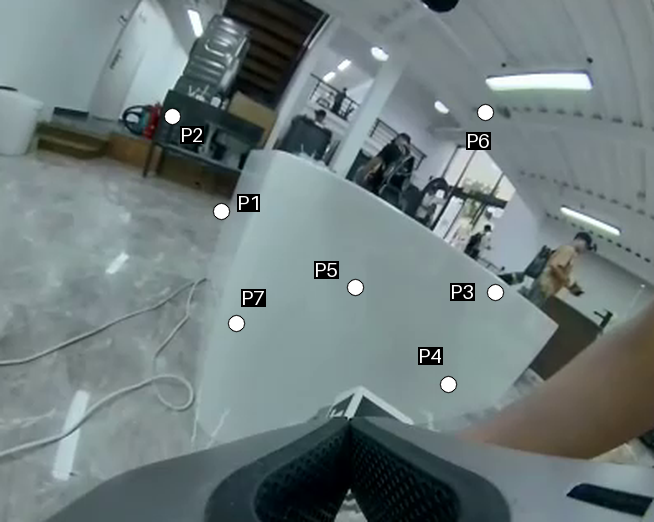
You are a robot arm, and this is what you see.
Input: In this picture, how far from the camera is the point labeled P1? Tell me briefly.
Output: I'd estimate 224.9 centimeters.
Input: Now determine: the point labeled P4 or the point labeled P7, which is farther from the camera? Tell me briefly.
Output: The point labeled P4 is further away.
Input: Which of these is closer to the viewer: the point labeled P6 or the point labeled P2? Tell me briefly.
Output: Pretty sure it's the point labeled P2.
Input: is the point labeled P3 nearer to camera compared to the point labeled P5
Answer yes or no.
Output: no
